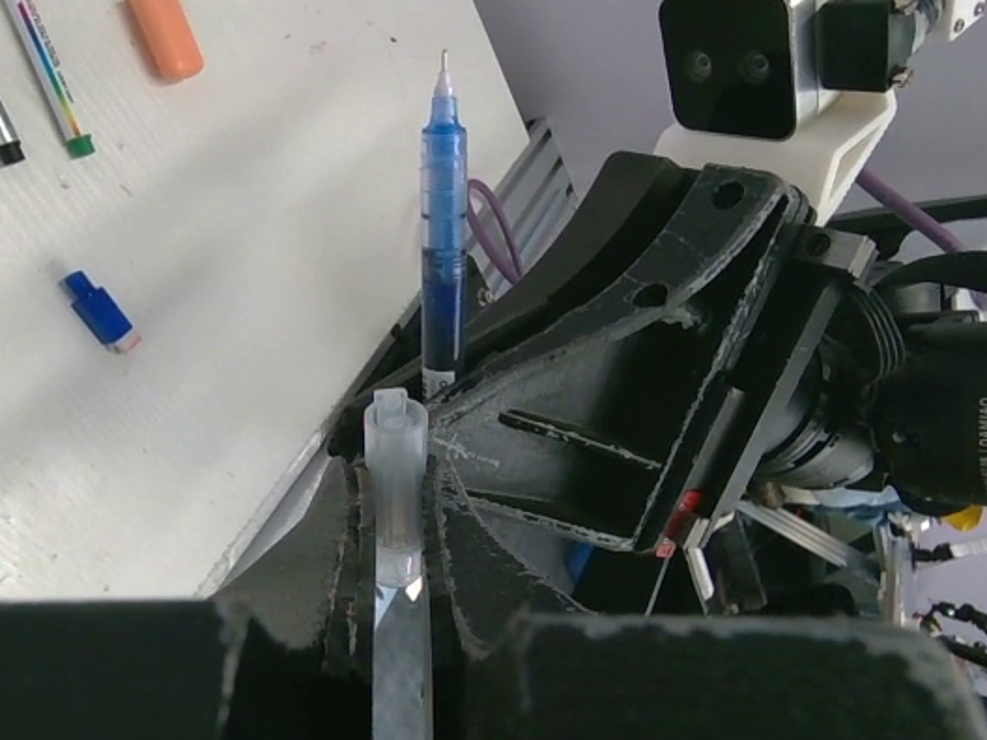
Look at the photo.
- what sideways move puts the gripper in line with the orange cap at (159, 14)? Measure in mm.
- Left: 118 mm
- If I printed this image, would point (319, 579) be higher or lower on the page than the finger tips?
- Lower
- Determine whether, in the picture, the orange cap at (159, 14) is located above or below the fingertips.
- Above
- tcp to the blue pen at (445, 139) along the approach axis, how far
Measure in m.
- 0.048 m
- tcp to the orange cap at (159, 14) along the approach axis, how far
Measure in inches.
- 10.7 in
